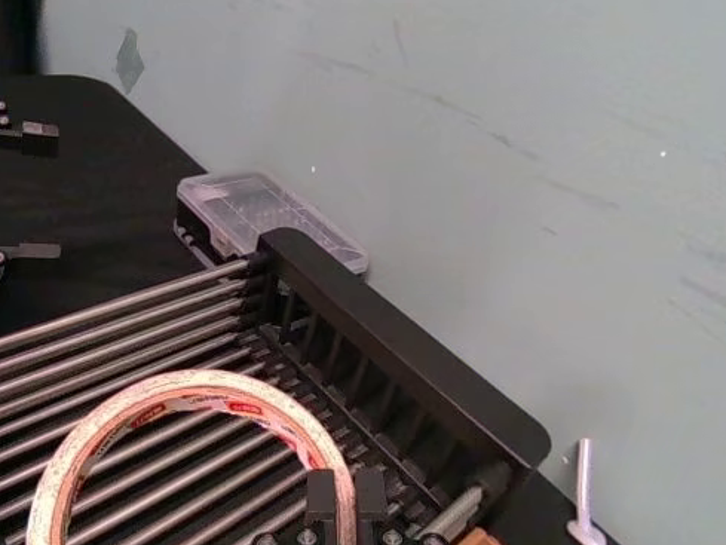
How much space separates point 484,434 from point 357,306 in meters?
0.10

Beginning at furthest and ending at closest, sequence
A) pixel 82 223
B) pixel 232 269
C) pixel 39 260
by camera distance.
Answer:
pixel 82 223, pixel 232 269, pixel 39 260

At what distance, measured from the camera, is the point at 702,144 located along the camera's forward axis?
291 mm

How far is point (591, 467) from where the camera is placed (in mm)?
368

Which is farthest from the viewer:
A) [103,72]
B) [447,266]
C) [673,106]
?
[103,72]

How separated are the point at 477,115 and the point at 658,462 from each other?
0.23m

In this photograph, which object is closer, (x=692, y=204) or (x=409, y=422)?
(x=692, y=204)

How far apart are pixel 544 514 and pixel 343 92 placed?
32.9cm

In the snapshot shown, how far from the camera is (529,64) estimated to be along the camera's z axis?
0.34m

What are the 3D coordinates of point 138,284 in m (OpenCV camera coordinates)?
(-0.174, 0.009, 0.444)

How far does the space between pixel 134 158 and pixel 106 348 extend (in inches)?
13.40

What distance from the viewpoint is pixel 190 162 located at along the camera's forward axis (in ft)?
2.06

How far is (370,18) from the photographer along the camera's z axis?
422mm

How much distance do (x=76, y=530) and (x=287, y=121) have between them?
0.36 metres

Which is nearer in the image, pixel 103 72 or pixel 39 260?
pixel 39 260

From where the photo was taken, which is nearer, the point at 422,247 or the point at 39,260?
the point at 39,260

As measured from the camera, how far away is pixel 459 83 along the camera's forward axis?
381 mm

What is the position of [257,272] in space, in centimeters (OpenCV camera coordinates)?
(-6.9, 0.0, 38.0)

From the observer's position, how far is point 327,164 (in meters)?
0.49

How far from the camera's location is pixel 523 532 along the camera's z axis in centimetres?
34.5

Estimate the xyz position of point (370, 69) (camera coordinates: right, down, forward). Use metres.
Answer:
(0.005, -0.147, 0.432)

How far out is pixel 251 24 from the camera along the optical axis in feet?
1.71

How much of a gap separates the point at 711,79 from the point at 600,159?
0.06 metres
